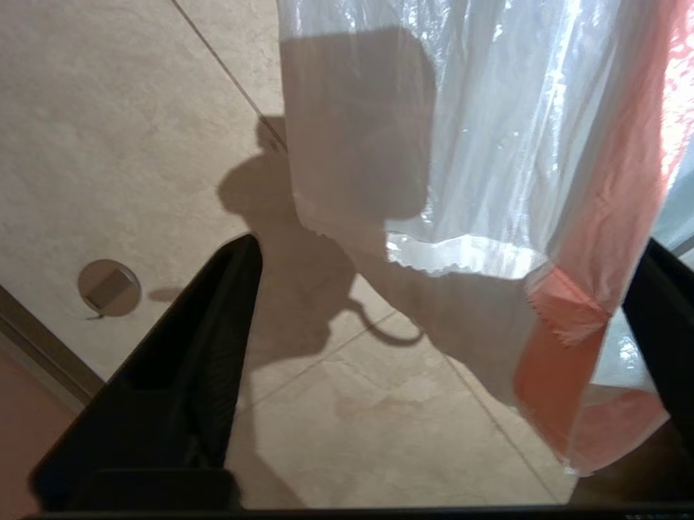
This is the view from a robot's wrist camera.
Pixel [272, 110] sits 41 centimeters from the camera.
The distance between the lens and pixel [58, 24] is 40 centimeters.
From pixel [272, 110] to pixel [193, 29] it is 9 centimeters.
